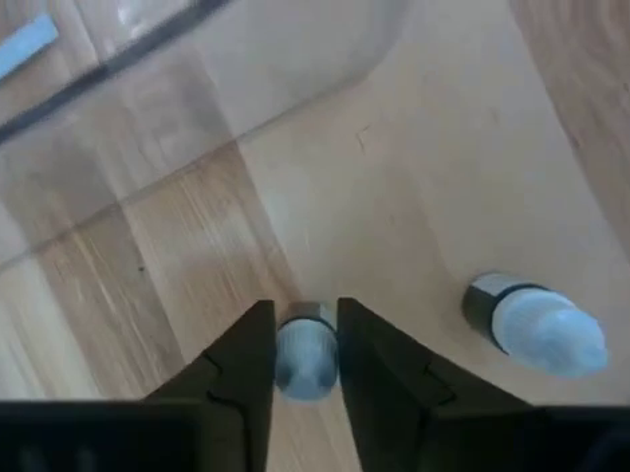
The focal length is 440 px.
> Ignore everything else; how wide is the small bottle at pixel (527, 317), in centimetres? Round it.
2
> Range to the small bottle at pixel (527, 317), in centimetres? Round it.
10
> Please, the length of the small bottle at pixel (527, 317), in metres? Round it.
0.04
